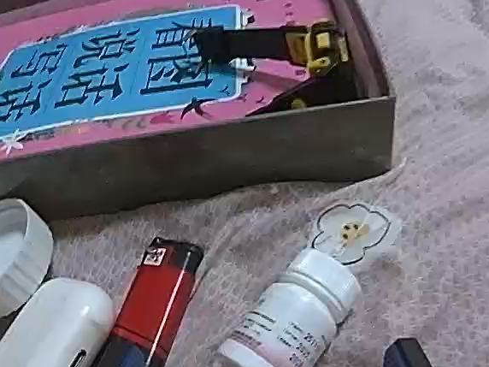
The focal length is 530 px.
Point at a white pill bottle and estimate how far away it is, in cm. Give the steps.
Location: (298, 313)
Opposite edges: (260, 299), (325, 348)
Apparent size = √((325 - 260)² + (348 - 299)²) = 81 px
Physical size ≈ 2.6 cm
Distance = focal length × physical size / apparent size = 530 × 2.6 / 81 = 17.0 cm
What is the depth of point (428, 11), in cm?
31.4
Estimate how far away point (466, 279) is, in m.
0.172
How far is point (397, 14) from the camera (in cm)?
31.4
